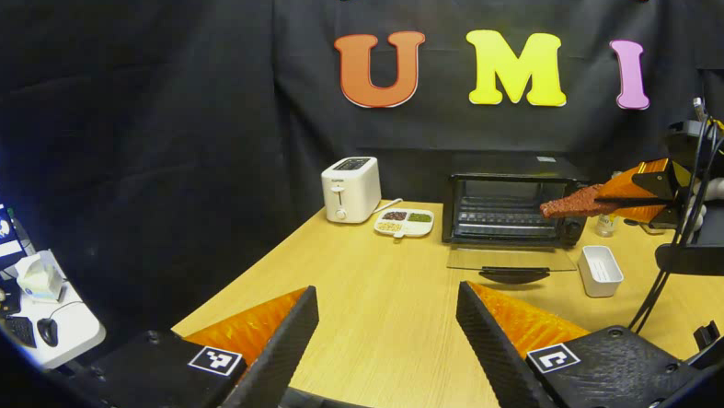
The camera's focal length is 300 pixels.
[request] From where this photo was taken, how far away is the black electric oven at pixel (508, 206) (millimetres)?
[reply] It's roughly 727 mm from the lens.
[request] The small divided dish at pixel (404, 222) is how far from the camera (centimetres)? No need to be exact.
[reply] The depth is 77 cm.
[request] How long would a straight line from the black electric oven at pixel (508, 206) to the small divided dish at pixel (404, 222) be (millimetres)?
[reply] Roughly 289 mm in a straight line.
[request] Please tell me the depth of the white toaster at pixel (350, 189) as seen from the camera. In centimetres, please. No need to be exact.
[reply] It's roughly 77 cm from the lens.
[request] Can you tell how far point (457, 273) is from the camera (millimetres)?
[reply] Estimated at 559 mm.
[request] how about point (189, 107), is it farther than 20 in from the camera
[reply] yes
